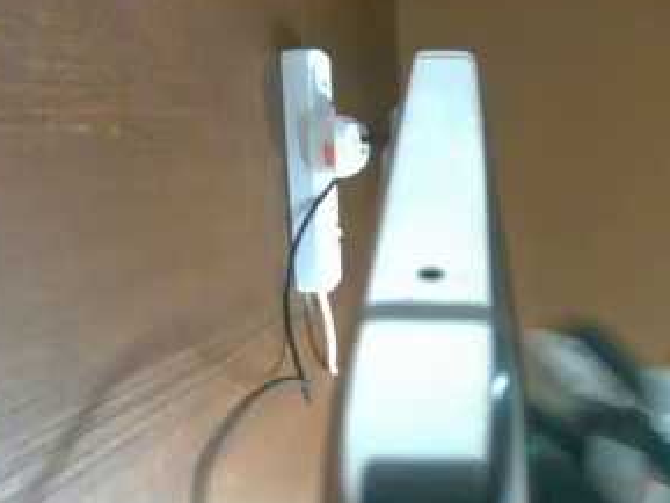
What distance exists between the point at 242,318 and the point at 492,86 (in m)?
0.563

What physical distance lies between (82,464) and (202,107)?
23.9 cm

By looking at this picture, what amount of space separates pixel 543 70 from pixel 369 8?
24.4 centimetres

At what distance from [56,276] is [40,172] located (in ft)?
0.164

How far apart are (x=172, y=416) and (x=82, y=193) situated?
0.153 m

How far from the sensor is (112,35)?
1.411 ft

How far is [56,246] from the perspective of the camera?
1.267 ft

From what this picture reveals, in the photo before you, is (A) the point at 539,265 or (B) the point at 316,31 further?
(A) the point at 539,265

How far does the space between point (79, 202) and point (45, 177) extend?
0.026 meters

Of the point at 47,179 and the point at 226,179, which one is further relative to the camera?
the point at 226,179

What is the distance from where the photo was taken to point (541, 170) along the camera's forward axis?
968 millimetres

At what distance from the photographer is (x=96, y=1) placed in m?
0.418

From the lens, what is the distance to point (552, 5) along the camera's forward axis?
36.95 inches

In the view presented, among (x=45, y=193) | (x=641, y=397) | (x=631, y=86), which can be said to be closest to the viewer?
(x=641, y=397)

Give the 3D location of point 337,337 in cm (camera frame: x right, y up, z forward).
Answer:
(0.4, -8.7, 76.6)

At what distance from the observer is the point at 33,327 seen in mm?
372

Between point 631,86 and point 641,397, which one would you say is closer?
point 641,397

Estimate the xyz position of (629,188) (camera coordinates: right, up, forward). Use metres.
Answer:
(0.377, 0.081, 0.926)

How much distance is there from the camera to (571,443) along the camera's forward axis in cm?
25.3

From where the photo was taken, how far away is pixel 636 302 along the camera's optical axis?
0.937 m

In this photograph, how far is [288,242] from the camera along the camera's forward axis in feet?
2.135

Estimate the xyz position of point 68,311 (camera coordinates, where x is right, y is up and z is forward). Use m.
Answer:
(-0.129, -0.030, 0.394)

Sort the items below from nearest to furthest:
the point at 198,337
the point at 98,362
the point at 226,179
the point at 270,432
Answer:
the point at 98,362 < the point at 198,337 < the point at 226,179 < the point at 270,432
